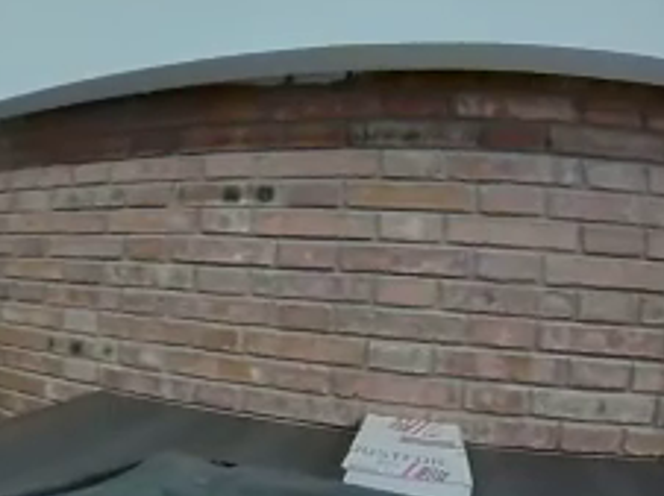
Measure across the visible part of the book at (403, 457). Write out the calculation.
True size ≈ 18.1 cm
Opposite edges: (347, 449), (469, 467)
Size in pixels = √((469 - 347)² + (467 - 449)²) = 123 px
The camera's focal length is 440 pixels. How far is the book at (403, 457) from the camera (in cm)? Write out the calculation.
Distance = focal length × true size / size in pixels = 440 × 18.1 / 123 = 64.7 cm
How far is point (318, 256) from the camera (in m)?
0.81
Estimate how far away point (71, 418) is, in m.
0.74
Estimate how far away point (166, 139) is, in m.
0.90
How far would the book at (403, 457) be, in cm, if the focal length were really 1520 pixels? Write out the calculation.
Distance = focal length × true size / size in pixels = 1520 × 18.1 / 123 = 223.7 cm
